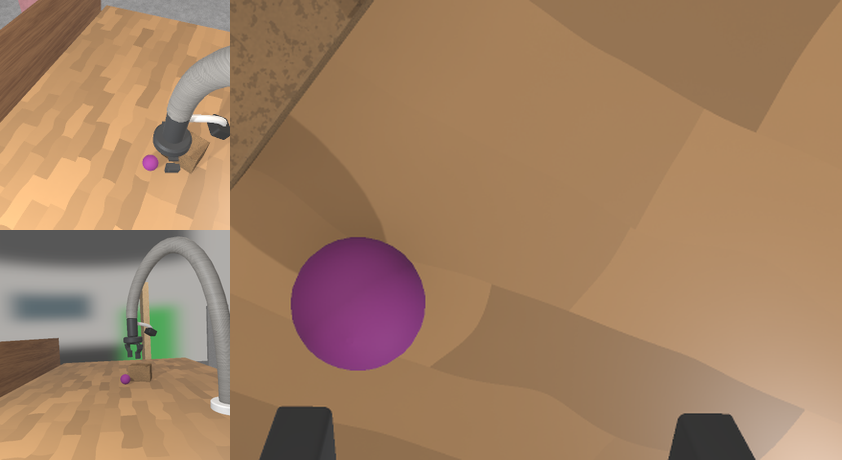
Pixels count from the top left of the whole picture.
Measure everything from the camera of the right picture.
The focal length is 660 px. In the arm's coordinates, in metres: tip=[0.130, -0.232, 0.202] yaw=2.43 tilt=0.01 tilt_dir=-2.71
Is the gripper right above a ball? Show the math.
Ball: at (357, 303)
Going straight down, the gripper lands at: (479, 207)
Gap right in the picture ~ -0.037 m
Gap up in the picture ~ -0.014 m
Picture right, in the arm's axes = (cos(yaw), sin(yaw)) = (cos(2.43), sin(2.43)) = (-0.757, 0.653)
Picture up, in the arm's axes = (-sin(yaw), cos(yaw)) = (-0.653, -0.757)
Move = gap right * picture right + gap up * picture up = -0.037 * (-0.757, 0.653) + (-0.014) * (-0.653, -0.757) = (0.037, -0.014) m
Goal = tip + move = (0.130, -0.232) + (0.037, -0.014) = (0.167, -0.246) m
Distance to move = sqrt(0.037**2 + (-0.014)**2) = 0.040 m
Lined up (within 0.02 m)? 0.040 >= 0.02, so no
